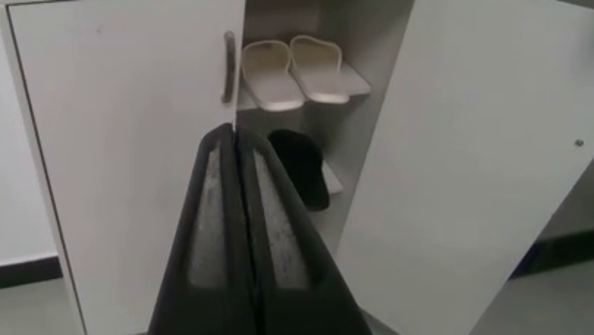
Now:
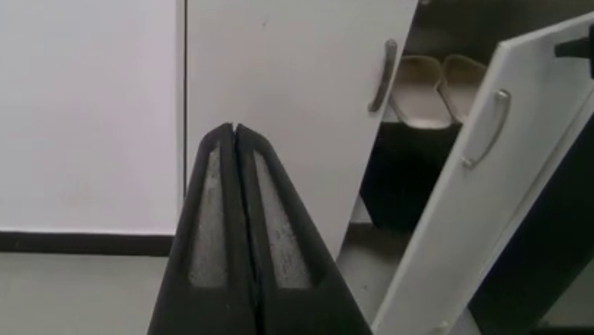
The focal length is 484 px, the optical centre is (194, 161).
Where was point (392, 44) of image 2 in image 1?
[230, 35]
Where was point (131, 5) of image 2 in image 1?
out of view
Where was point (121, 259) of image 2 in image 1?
[13, 291]
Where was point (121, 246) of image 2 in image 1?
[10, 277]
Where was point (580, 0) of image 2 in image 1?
out of view
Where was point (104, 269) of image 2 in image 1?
out of view
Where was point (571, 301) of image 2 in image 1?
hidden
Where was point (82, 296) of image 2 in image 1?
out of view
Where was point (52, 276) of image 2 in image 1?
out of view
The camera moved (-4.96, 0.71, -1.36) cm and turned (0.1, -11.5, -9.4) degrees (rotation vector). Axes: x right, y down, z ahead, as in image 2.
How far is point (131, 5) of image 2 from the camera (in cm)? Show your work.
Same point in image 1: out of view, so can't triangulate
Estimated depth: about 77.5 cm
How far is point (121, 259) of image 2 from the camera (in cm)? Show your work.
Same point in image 1: (13, 291)
Lens distortion: small
Without the rotation = (13, 291) rotated by (-0.1, 11.5, 9.4) degrees = (99, 263)
Disparity in x = 99 - 121 = -22 px
Pixels from centre = 99 - 194 = -95 px
Depth = (focal length * move right - pixels from centre * move ahead) / disparity = (484 * (-4.96) - (-95) * (-1.36)) / (-22) = (-2400.64 - 129.2) / (-22) = -2529.84 / (-22) = 115.0 cm
